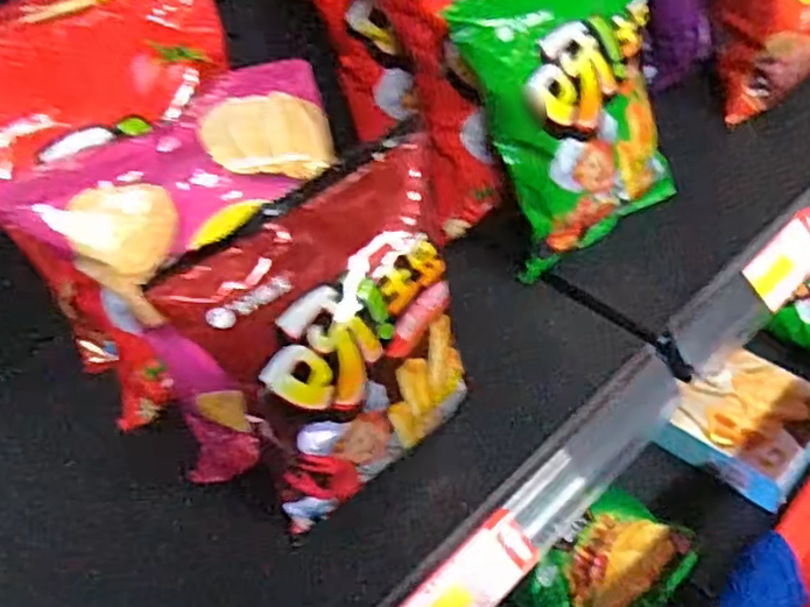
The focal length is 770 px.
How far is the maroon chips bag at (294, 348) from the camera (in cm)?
41.0
